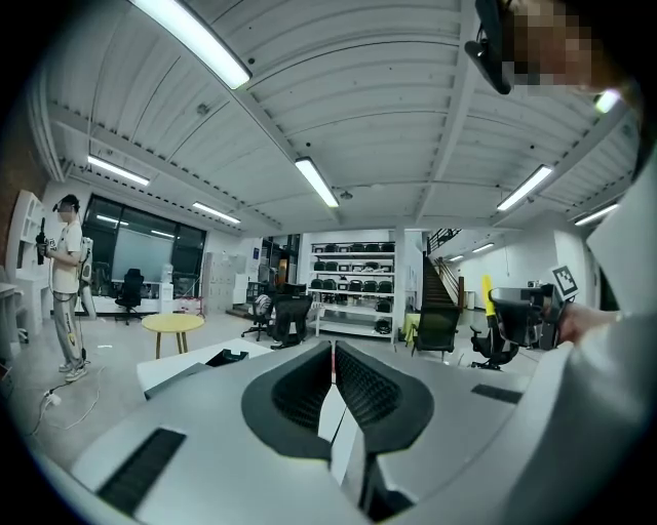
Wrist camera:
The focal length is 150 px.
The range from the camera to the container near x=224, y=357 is 0.6 m.
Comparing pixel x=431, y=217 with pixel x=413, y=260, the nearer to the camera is pixel x=431, y=217.
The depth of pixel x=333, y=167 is 2.2 m.
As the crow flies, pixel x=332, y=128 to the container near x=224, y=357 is 2.3 m.
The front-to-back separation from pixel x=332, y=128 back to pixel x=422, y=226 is 2.1 m.
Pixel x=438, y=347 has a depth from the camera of 1.6 m.
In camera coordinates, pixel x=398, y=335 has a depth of 3.1 m.
